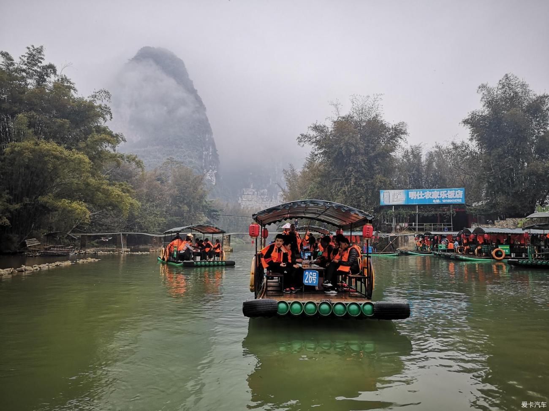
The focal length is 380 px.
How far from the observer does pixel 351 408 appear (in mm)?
3906

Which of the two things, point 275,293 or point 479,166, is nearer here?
point 275,293

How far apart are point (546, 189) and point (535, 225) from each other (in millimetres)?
22734

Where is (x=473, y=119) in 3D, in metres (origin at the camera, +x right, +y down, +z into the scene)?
(20.46, -8.90, 39.12)

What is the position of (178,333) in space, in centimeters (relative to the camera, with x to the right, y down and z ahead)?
(-169, 226, 673)

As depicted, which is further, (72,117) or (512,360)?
(72,117)

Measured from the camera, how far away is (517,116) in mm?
35781

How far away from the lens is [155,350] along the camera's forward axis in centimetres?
573

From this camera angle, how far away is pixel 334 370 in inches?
193

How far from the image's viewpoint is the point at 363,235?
7.56 meters

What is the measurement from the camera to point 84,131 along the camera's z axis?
2812 cm

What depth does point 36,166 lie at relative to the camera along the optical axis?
21.9 metres

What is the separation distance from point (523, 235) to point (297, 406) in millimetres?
24951

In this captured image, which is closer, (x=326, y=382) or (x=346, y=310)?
(x=326, y=382)

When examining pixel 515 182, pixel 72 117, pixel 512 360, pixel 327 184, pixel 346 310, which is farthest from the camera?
pixel 327 184

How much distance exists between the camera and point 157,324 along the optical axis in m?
7.33

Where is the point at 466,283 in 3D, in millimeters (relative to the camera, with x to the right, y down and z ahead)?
(6777, 2752, 13414)

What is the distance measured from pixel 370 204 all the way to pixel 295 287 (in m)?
34.2

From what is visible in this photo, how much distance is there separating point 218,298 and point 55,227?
77.0ft

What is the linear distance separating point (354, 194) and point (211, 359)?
1442 inches

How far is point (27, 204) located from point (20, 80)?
26.5 feet

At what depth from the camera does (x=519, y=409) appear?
3.89 metres

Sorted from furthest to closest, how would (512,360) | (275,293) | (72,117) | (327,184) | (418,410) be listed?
(327,184), (72,117), (275,293), (512,360), (418,410)
